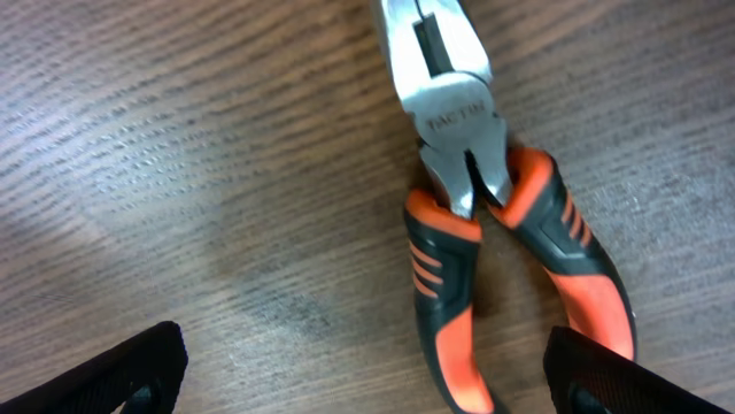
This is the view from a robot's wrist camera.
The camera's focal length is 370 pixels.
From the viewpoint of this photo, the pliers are three inches away.
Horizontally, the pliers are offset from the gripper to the right.
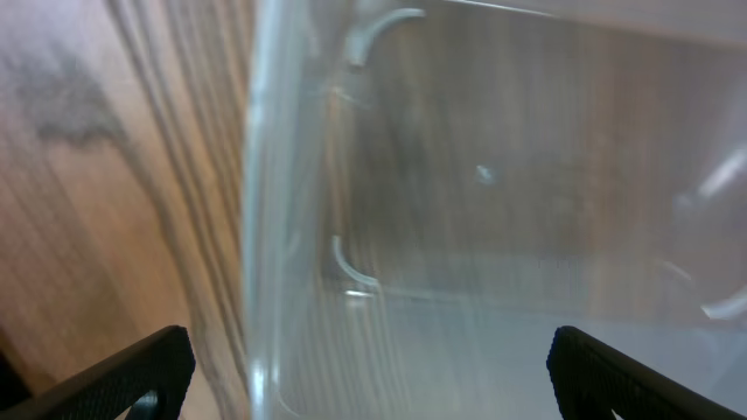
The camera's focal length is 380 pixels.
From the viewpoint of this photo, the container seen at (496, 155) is eight inches away.
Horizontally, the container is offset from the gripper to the right.
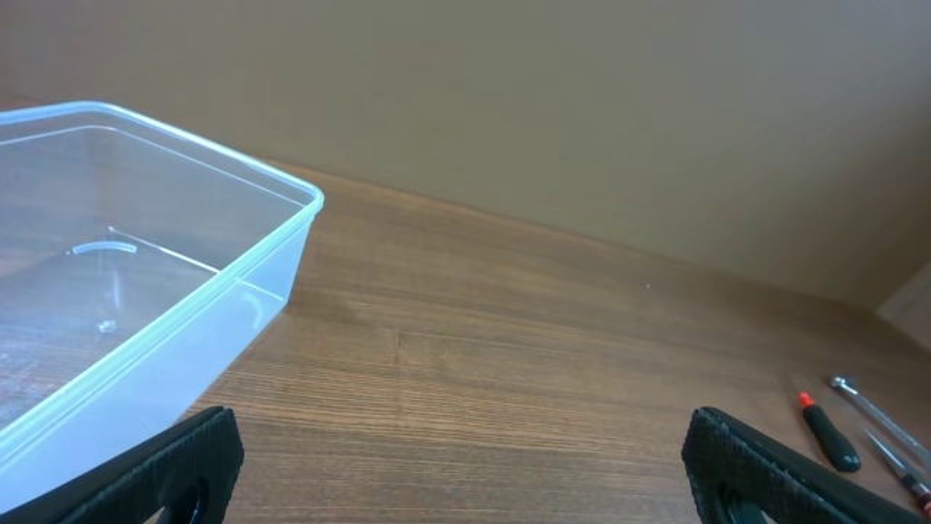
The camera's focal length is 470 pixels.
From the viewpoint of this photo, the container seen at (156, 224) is fourteen inches away.
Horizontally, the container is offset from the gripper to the left.
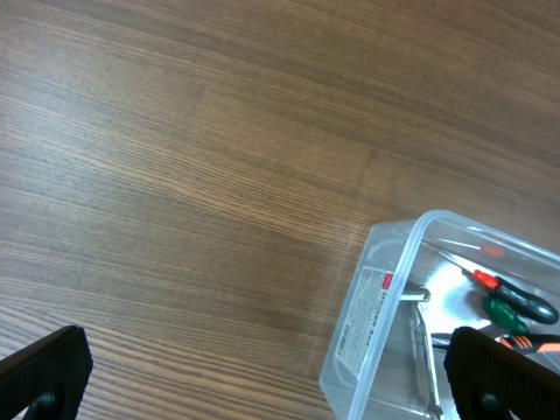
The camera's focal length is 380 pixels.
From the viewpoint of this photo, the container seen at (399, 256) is ten inches away.
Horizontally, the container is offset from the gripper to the right.
